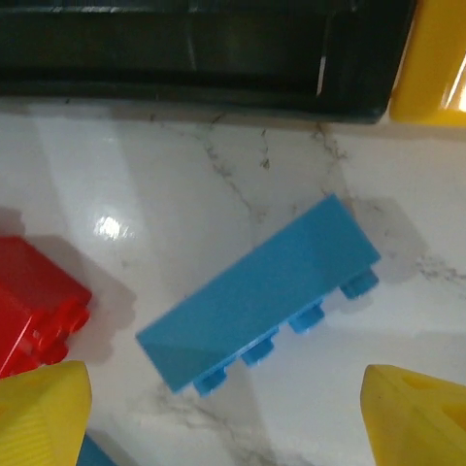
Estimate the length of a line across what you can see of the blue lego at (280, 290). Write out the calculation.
Physical span ≈ 6.3 cm
Edges: (162, 376), (363, 232)
Span in the image = √((363 - 162)² + (376 - 232)²) = 247 px
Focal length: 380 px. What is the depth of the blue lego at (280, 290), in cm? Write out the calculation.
Depth = focal length × physical span / span in the image = 380 × 6.3 / 247 = 9.7 cm
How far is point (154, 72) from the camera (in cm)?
9.5
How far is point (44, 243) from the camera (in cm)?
14.3
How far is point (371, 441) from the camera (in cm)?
8.9
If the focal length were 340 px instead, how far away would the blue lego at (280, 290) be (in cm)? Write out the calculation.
Depth = focal length × physical span / span in the image = 340 × 6.3 / 247 = 8.7 cm
